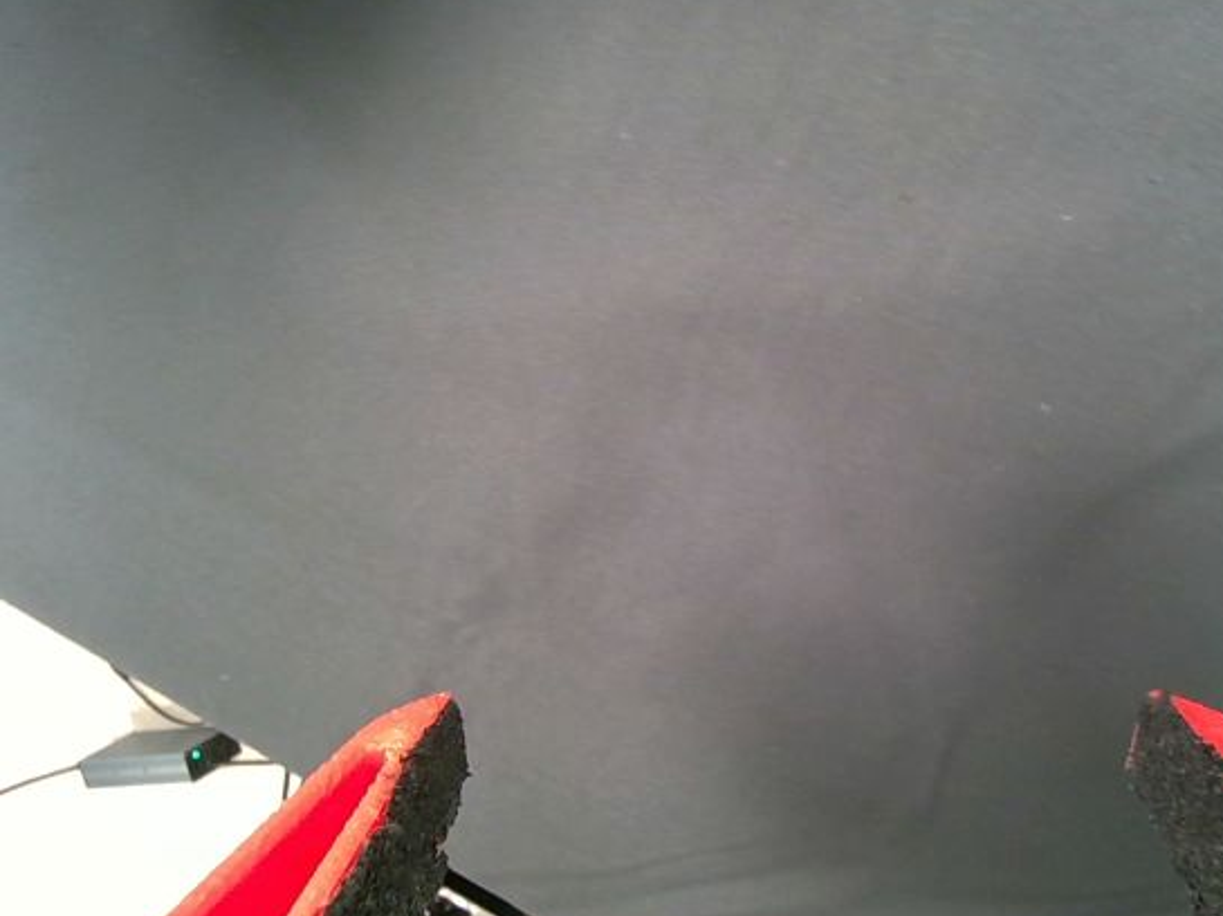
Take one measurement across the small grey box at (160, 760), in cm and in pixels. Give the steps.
Real size: about 8.9 cm
Edge pixels: (157, 731), (163, 784)
Size in pixels = sqrt((163 - 157)^2 + (784 - 731)^2) = 53 px
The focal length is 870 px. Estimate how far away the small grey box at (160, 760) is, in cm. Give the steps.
Depth = focal length * real size / size in pixels = 870 * 8.9 / 53 = 146.1 cm
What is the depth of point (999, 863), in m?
0.191
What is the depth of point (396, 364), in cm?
19.5
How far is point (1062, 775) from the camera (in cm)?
18.4
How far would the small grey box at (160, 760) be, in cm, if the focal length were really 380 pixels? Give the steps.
Depth = focal length * real size / size in pixels = 380 * 8.9 / 53 = 63.8 cm
